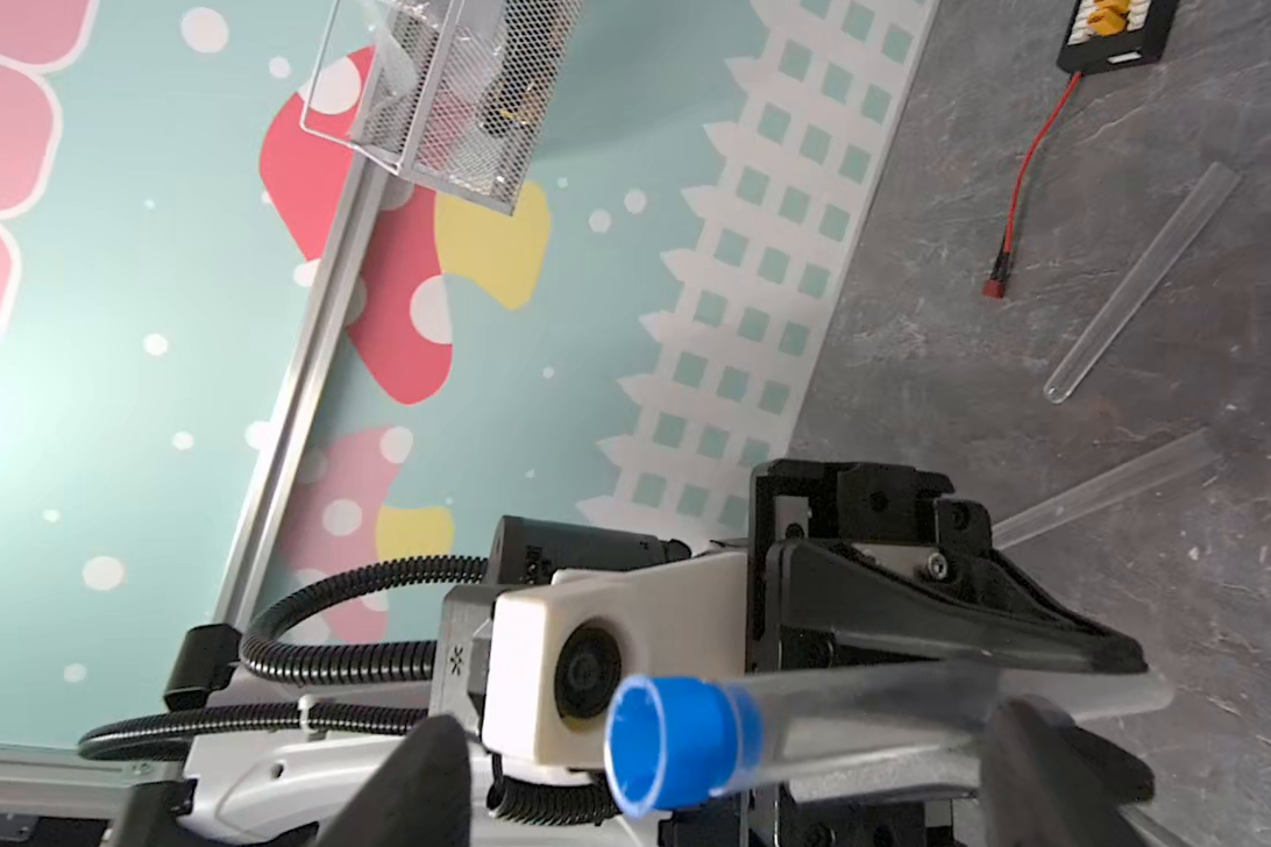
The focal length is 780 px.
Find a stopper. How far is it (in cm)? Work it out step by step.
Pixel: (667, 749)
Opposite edges: (606, 748), (762, 748)
Apparent size = 762 - 606 = 156 px
Real size ~ 2.3 cm
Distance = focal length * real size / apparent size = 780 * 2.3 / 156 = 11.5 cm
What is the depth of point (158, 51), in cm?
58.1
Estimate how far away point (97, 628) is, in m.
0.64
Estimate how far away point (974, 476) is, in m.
0.52
